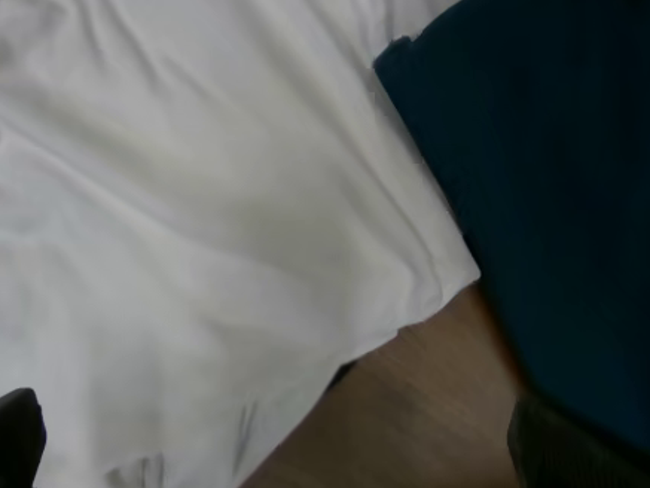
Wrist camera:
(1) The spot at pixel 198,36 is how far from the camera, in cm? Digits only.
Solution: 17.2
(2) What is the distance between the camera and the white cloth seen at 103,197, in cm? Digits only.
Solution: 17.4
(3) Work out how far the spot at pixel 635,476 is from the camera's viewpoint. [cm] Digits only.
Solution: 6.7
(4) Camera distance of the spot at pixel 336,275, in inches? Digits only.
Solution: 7.8
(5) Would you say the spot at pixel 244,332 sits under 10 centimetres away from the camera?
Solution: no
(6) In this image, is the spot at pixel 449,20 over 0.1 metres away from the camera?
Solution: yes
